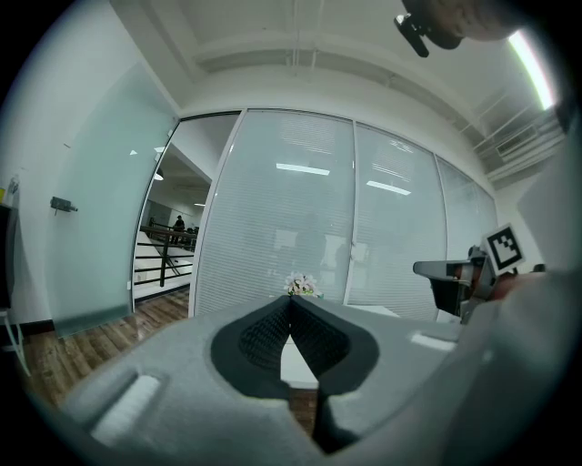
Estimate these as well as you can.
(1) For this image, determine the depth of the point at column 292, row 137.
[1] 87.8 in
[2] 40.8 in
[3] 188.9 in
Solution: 2
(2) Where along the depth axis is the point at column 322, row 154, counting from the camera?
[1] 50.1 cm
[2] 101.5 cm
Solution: 2
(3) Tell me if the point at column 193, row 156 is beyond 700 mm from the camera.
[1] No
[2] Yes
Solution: 2
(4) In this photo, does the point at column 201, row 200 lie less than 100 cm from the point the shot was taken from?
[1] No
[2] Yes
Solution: 1
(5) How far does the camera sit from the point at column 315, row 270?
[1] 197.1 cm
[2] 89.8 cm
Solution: 2
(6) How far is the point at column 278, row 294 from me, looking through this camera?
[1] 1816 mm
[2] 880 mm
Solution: 2
